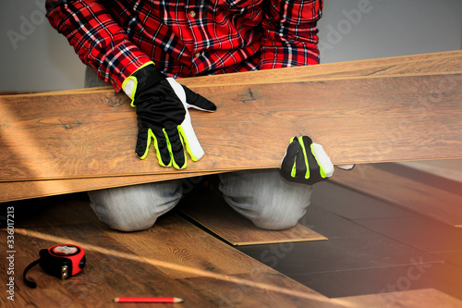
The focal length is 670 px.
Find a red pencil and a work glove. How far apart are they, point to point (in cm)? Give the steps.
Red pencil: pixel (148, 300), depth ~ 115.6 cm
Work glove: pixel (164, 116), depth ~ 138.0 cm
Gap across the image ~ 33.0 cm
Depth gap = 138.0 - 115.6 = 22.4 cm
Distance = sqrt(gap across the image**2 + depth gap**2) = sqrt(33.0**2 + 22.4**2) = 39.9 cm
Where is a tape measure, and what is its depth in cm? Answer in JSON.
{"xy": [58, 262], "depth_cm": 122.2}
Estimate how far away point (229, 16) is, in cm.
151.2
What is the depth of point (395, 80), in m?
1.444
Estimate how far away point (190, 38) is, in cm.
146.6
